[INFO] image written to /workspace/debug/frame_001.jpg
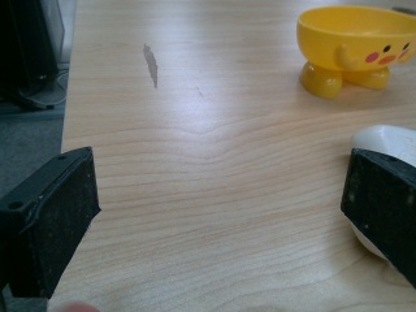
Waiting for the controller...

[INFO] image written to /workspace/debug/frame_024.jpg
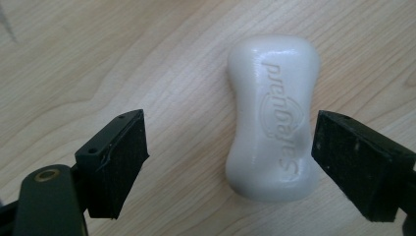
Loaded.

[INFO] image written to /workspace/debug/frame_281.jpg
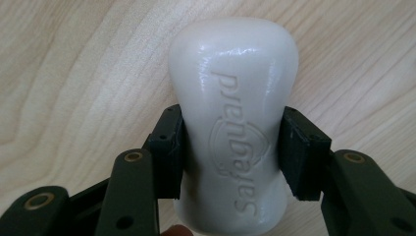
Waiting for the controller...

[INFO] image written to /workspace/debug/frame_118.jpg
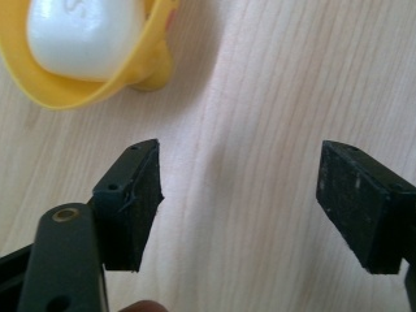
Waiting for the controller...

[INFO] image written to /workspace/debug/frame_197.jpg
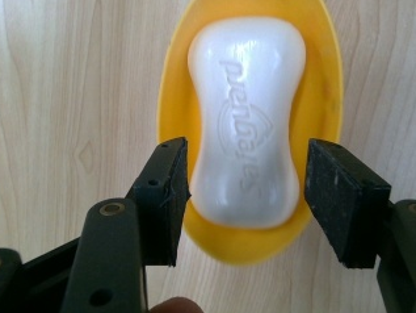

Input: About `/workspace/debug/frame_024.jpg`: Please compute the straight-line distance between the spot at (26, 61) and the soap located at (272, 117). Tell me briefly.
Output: About 17 centimetres apart.
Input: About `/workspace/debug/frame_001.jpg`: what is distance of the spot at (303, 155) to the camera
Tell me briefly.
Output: 19 centimetres or so.
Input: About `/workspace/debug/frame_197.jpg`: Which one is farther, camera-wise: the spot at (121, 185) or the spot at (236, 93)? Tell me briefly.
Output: Farther: the spot at (121, 185)
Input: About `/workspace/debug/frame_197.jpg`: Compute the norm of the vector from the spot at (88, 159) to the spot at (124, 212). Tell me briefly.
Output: Looks like 14 centimetres.
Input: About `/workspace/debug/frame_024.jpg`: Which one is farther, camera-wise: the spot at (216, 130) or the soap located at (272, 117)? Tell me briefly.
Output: the spot at (216, 130)
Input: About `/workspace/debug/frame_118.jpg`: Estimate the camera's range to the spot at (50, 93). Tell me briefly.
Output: Estimated at 11 centimetres.
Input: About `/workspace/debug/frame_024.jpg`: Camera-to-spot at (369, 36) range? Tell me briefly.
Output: Approximately 13 centimetres.
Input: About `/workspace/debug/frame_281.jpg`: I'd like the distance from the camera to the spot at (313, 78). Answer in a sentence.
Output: That's 10 centimetres.
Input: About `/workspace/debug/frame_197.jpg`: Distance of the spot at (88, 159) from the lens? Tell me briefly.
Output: About 20 centimetres from the camera.
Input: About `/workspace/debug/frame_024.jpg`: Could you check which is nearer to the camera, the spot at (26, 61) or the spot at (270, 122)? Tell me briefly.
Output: The spot at (270, 122), by the look of it.
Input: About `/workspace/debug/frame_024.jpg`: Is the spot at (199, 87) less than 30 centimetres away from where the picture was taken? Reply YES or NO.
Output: YES
